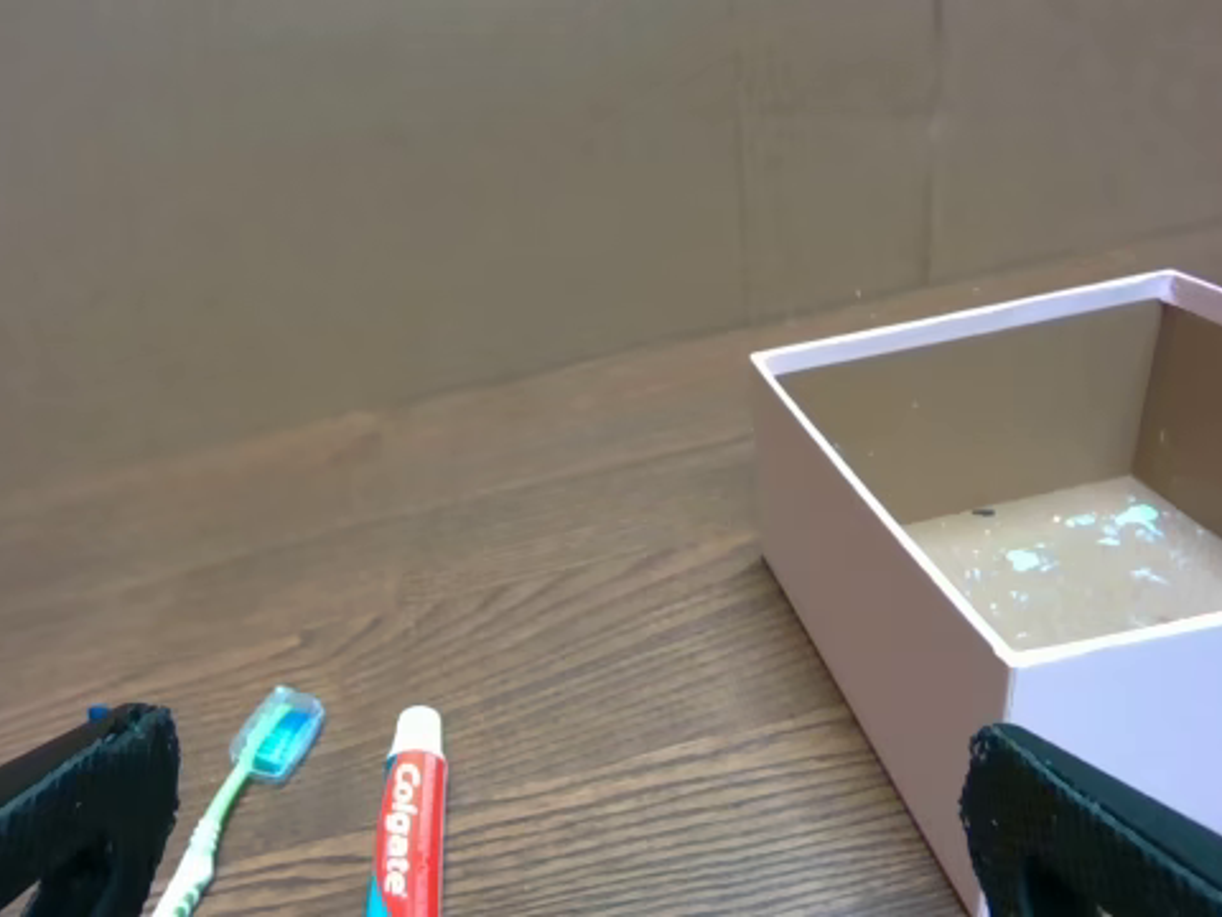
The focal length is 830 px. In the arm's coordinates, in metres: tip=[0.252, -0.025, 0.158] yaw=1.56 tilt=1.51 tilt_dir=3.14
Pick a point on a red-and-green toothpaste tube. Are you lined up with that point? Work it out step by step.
Red-and-green toothpaste tube: at (416, 831)
Where the gripper would land if lowered vertically: below the picture
Error right in the picture ≈ -0.074 m
Error up in the picture ≈ 0.108 m
Picture right, in the arm's axes = (cos(yaw), sin(yaw)) = (cos(1.56), sin(1.56)) = (0.011, 1.000)
Picture up, in the arm's axes = (-sin(yaw), cos(yaw)) = (-1.000, 0.011)
Move = error right × picture right + error up × picture up = -0.074 × (0.011, 1.000) + 0.108 × (-1.000, 0.011) = (-0.109, -0.073) m
Target = tip + move = (0.252, -0.025) + (-0.109, -0.073) = (0.143, -0.098) m
Distance to move = √((-0.109)² + (-0.073)²) = 0.131 m
Lined up (within 0.02 m)? 0.131 ≥ 0.02, so no
